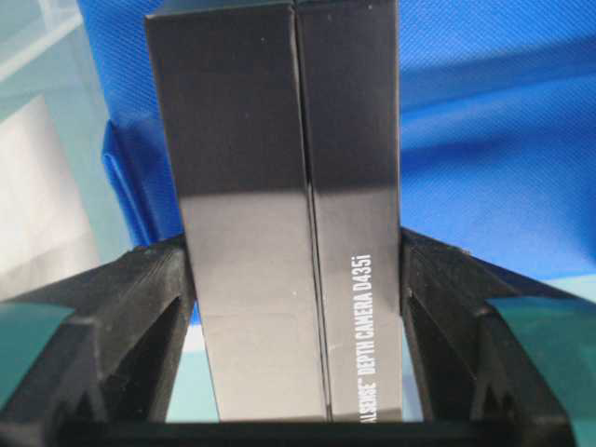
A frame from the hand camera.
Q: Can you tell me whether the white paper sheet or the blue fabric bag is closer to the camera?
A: The white paper sheet
